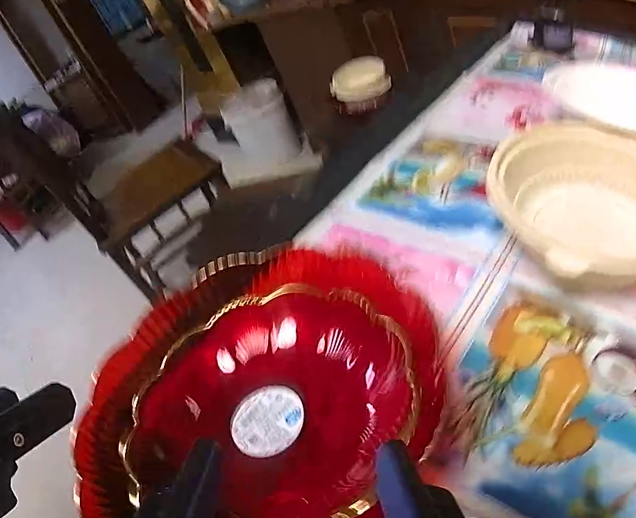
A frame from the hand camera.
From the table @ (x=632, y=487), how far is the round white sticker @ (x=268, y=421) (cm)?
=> Best guess: 20.0 cm.
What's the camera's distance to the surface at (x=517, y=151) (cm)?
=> About 27.9 cm from the camera.
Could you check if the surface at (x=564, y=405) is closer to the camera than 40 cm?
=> yep
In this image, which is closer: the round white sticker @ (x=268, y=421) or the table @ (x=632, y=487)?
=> Closer: the table
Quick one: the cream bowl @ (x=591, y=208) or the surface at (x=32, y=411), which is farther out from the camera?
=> That would be the cream bowl @ (x=591, y=208).
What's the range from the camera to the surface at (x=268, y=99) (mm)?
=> Somewhere near 1873 mm.
